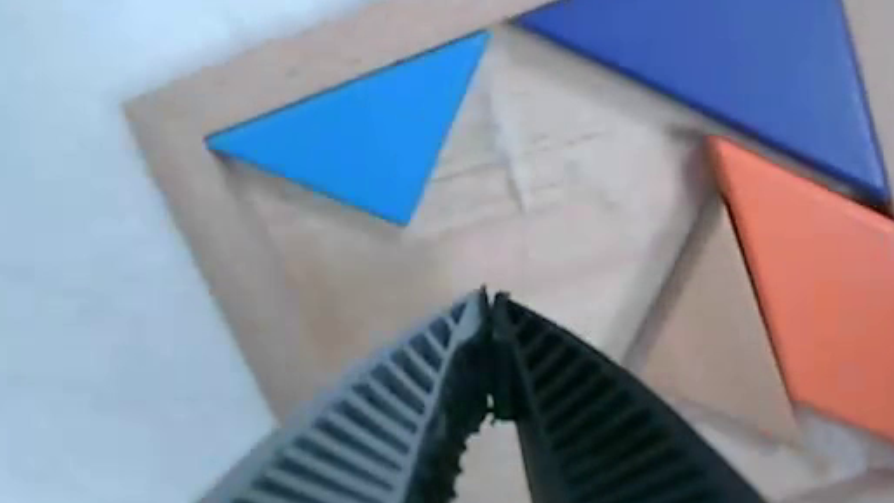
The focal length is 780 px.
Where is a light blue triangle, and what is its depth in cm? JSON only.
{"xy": [359, 129], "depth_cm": 12.5}
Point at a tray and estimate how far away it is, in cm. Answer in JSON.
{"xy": [171, 133], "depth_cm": 12.5}
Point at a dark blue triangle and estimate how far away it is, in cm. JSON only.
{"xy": [726, 37], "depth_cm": 12.3}
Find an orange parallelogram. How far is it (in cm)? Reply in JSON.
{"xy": [839, 300], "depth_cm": 13.1}
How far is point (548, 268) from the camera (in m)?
0.137
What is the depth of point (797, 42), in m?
0.123
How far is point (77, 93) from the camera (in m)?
0.131
